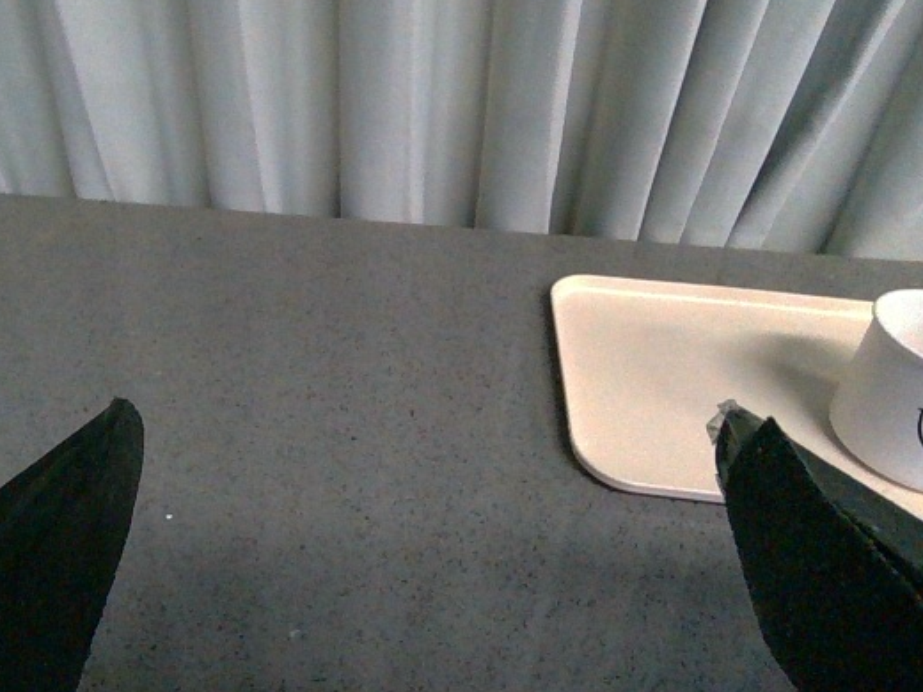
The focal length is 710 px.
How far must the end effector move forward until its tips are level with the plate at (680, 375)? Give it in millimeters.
309 millimeters in the pointing direction.
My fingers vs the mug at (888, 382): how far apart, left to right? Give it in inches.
For the mug at (888, 382): 10.7 inches to the right.
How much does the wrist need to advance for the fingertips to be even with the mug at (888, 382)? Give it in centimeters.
Still 21.8 centimeters.
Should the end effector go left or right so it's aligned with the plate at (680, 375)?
Right!
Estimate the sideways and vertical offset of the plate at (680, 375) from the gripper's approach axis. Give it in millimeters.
In gripper coordinates, pointing the fingers straight at the plate at (680, 375) calls for a shift of 212 millimeters to the right and 231 millimeters down.
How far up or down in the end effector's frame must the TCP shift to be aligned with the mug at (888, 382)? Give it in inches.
The up/down offset of the mug at (888, 382) from the tool axis, in the gripper's frame, is 6.5 inches down.
